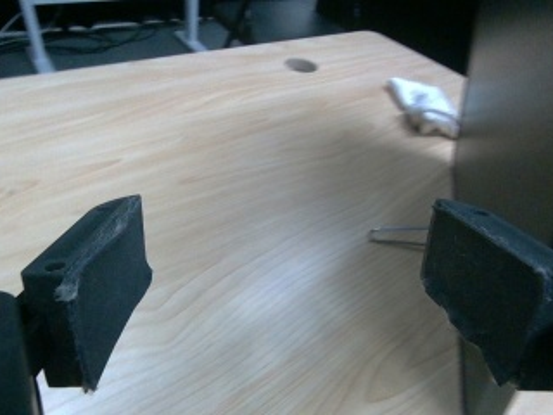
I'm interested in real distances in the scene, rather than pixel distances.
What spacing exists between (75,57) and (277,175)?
1.725 metres

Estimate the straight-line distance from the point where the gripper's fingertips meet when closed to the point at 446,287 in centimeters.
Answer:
4.5

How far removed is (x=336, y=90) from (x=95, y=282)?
491 mm

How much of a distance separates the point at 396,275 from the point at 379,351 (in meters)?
0.069

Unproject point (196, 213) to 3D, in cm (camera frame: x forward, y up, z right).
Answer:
(30.7, -0.5, -6.7)

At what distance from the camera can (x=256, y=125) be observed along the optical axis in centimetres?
41.7

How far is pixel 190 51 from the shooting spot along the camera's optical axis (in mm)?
1892

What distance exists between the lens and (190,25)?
6.049ft

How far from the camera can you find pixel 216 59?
0.523 m

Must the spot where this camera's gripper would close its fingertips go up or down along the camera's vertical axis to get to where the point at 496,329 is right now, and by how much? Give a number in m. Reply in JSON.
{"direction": "down", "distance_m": 0.018}

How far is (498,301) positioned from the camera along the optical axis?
78mm

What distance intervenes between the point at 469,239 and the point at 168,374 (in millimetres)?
188

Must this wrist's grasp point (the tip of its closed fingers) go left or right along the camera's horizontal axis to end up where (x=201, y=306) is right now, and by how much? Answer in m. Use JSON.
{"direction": "left", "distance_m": 0.053}

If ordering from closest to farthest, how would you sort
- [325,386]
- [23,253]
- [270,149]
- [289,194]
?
[325,386] < [23,253] < [289,194] < [270,149]

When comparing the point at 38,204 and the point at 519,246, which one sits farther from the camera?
the point at 38,204

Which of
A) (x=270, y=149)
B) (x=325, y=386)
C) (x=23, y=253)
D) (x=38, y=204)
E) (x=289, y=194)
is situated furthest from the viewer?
(x=270, y=149)

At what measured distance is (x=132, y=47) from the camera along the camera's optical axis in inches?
71.60

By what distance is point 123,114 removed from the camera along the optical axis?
1.276ft

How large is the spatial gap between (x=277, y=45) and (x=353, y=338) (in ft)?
1.610

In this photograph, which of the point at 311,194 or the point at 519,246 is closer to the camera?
the point at 519,246

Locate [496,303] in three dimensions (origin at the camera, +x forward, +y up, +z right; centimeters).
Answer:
(7.9, -1.9, 4.4)

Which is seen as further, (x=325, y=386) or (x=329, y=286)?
(x=329, y=286)

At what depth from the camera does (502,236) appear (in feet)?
0.268

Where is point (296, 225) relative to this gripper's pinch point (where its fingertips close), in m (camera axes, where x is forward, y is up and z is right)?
(0.205, -0.009, 0.014)

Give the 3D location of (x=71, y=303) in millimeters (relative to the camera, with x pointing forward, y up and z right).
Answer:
(62, -17, -35)

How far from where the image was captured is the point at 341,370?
234 mm
